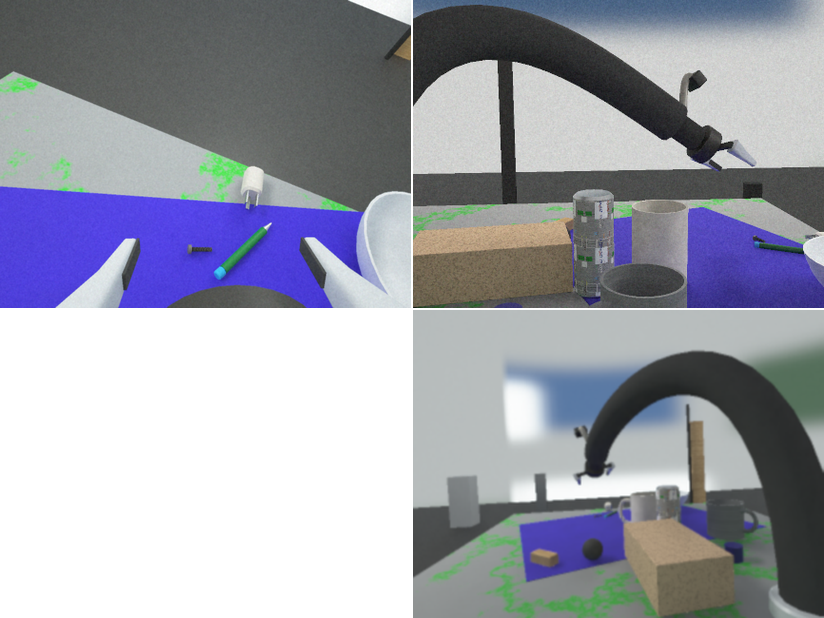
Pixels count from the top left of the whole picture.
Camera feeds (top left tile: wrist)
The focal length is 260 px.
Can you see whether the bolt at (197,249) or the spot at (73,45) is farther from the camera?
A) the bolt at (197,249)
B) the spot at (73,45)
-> B)
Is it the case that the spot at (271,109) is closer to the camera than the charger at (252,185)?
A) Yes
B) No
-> B)
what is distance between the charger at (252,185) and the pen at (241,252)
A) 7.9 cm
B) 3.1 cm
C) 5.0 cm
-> A)
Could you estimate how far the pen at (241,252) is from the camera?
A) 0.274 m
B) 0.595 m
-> A)
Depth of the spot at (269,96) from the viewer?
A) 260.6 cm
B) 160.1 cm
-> B)
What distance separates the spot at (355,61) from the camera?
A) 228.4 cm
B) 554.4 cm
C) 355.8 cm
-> A)
